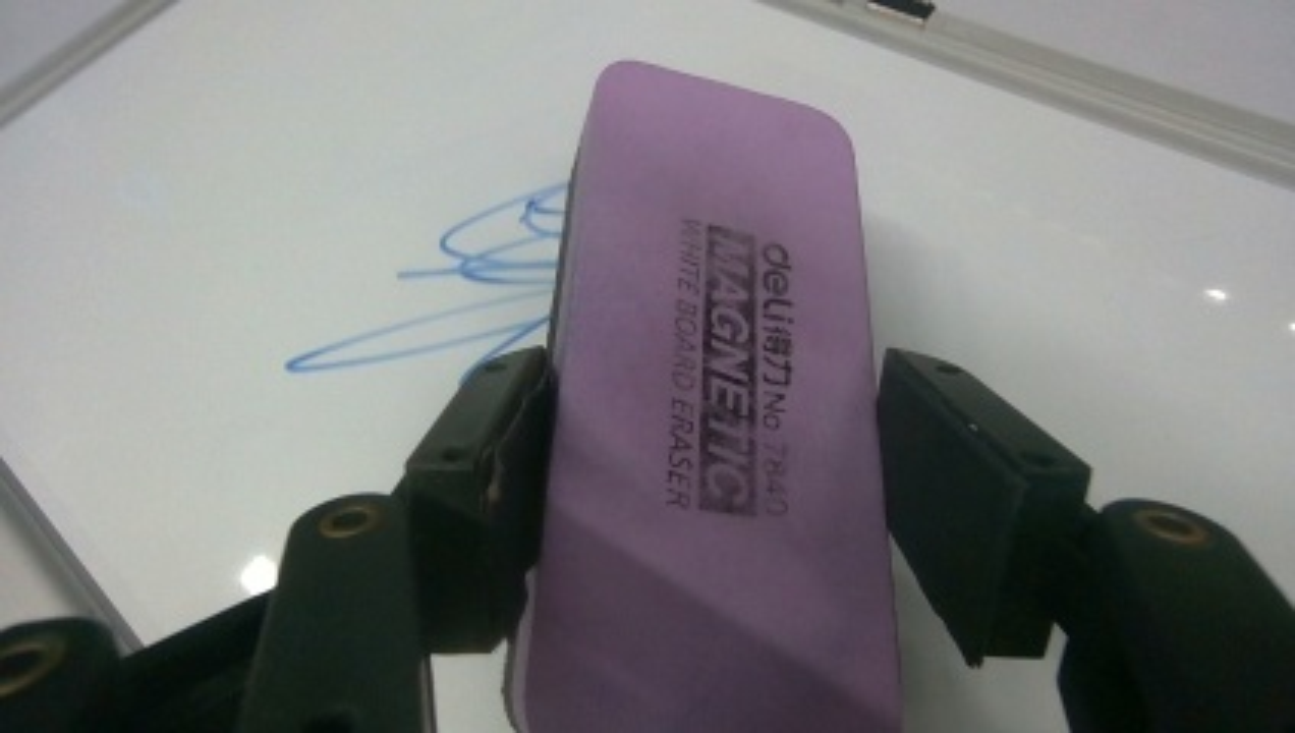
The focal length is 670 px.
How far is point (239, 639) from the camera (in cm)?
6.1
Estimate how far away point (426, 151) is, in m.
0.196
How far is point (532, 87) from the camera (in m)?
0.201
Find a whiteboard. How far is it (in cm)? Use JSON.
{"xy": [245, 175], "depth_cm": 20.4}
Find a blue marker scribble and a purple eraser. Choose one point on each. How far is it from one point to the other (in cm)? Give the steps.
Blue marker scribble: pixel (502, 245), depth ≈ 17.6 cm
Purple eraser: pixel (707, 624), depth ≈ 7.9 cm
Offset across the image ≈ 7.7 cm
Depth offset = 17.6 - 7.9 = 9.7 cm
Straight-line distance = sqrt(offset across the image^2 + depth offset^2) = sqrt(7.7^2 + 9.7^2) = 12.4 cm
